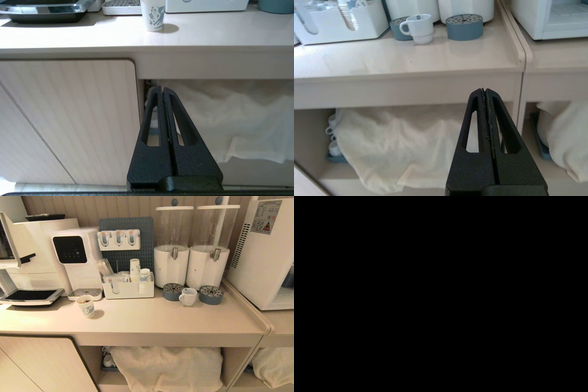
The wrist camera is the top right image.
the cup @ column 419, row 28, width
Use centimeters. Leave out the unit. 9.6
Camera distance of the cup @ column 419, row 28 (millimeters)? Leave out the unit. 545
